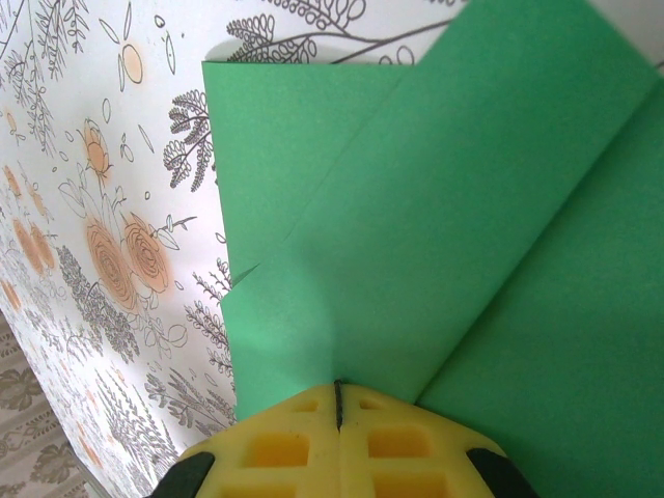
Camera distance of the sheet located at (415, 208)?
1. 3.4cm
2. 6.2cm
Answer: 2
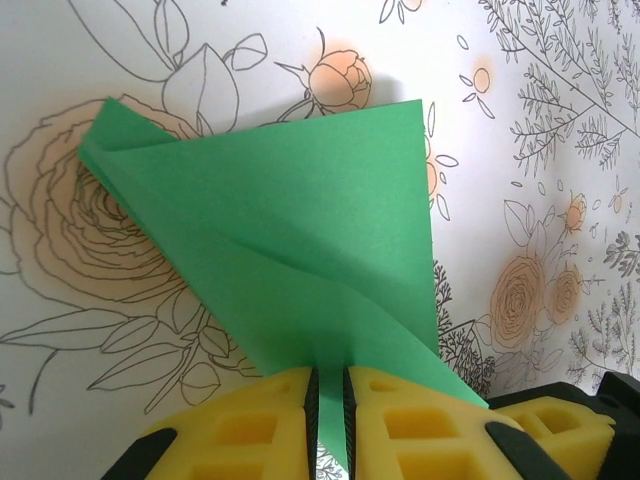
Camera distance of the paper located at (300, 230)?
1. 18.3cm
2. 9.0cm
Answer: 2
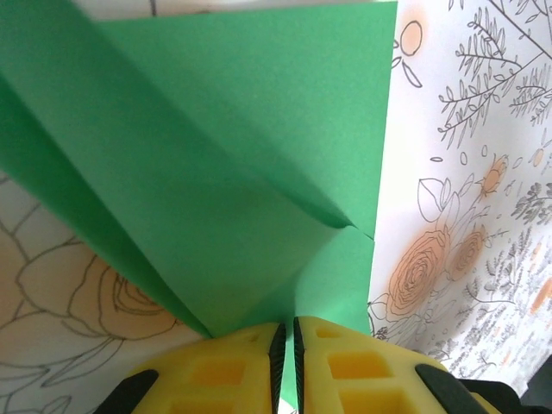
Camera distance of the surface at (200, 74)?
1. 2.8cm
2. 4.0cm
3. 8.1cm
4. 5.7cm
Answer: 4
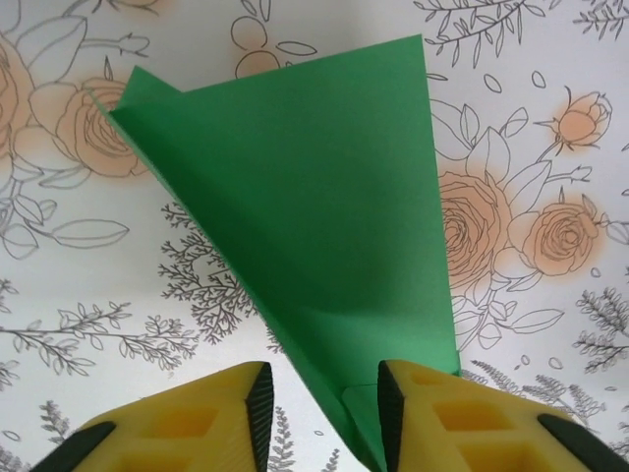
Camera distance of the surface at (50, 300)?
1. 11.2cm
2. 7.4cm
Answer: 1
